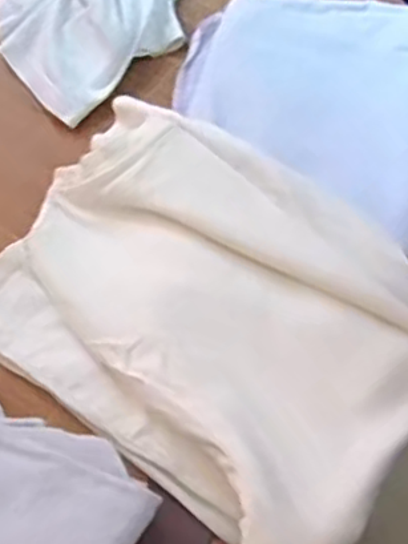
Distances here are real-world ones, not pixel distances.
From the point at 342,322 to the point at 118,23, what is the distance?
0.299m

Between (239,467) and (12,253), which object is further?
(12,253)

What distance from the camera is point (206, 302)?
50.1 centimetres

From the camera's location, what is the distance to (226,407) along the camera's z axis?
0.458 m

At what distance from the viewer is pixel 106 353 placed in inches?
19.48

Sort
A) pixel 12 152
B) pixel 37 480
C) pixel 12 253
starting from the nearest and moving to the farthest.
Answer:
pixel 37 480, pixel 12 253, pixel 12 152

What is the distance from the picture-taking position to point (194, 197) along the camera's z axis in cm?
53.6

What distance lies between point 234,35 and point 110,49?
9.8cm

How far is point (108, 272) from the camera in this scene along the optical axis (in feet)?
1.717

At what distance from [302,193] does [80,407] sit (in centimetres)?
20.5

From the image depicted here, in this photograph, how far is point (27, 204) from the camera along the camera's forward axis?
1.947 feet

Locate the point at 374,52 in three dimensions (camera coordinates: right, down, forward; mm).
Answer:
(125, -158, 593)

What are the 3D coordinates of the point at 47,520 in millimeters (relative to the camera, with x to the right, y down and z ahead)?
(-84, 133, 400)

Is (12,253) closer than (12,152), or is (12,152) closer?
(12,253)

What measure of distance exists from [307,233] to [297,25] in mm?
180

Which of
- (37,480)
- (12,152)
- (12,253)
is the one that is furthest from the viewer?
(12,152)

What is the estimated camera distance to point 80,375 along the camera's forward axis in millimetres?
507

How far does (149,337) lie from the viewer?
0.488 m

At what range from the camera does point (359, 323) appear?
0.492m

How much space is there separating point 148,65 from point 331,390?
31.9 centimetres

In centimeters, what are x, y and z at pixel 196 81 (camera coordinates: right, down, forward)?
(-0.6, -13.7, 59.6)

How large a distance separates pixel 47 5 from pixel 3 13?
4.6 cm
